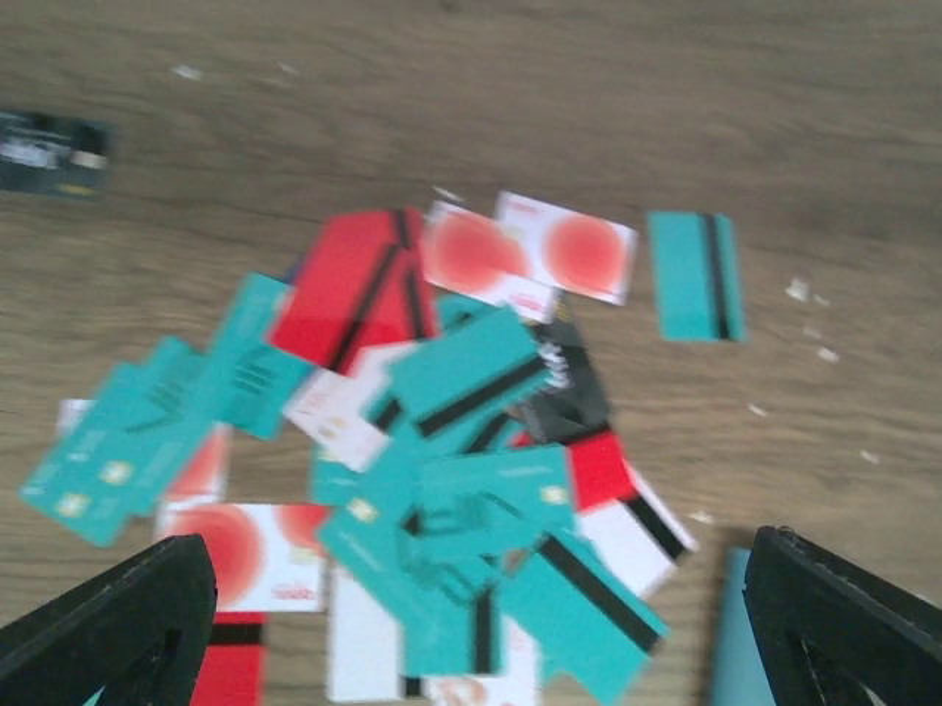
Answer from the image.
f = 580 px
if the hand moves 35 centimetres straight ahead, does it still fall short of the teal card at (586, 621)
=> No
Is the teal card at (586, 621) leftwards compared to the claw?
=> No
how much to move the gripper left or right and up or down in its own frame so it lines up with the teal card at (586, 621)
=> 5.9 centimetres to the right / 18.9 centimetres down
